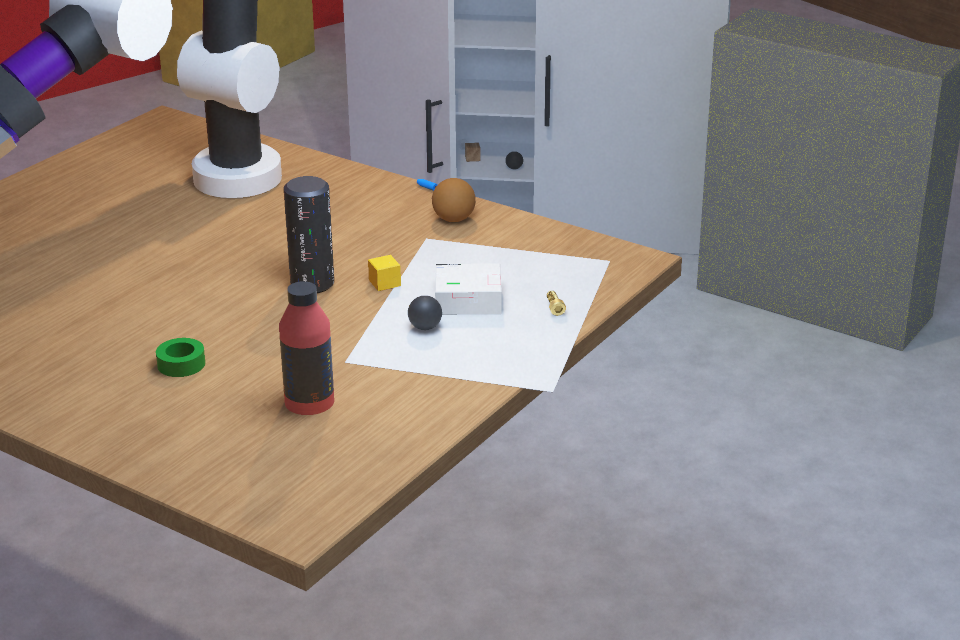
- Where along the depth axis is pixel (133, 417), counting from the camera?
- I'd estimate 1.73 metres.
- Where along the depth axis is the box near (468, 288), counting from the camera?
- I'd estimate 1.90 metres.
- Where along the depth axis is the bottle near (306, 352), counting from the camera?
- I'd estimate 1.69 metres.
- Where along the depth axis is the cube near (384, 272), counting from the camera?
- I'd estimate 1.95 metres.
